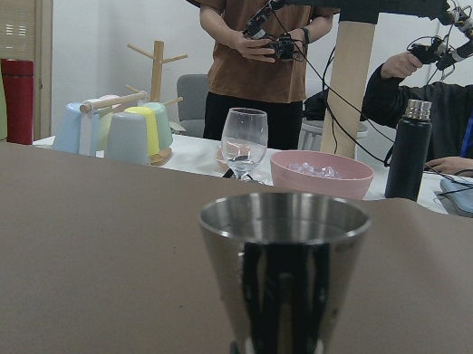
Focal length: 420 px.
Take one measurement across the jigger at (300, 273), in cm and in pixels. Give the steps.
Real size ≈ 3.8 cm
Endpoints: (216, 273), (351, 273)
Apparent size = 351 - 216 = 135 px
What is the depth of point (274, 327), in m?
0.112
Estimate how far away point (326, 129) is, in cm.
118.9
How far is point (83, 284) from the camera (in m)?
0.325
